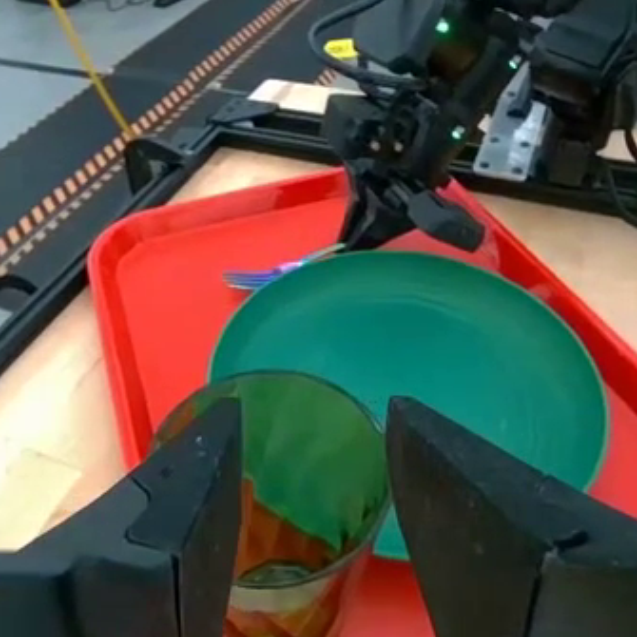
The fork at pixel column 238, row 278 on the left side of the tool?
Yes

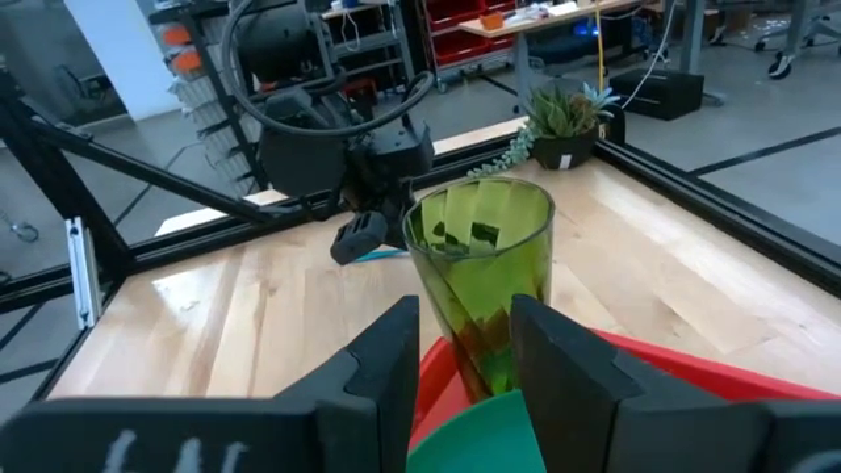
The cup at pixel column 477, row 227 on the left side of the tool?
No

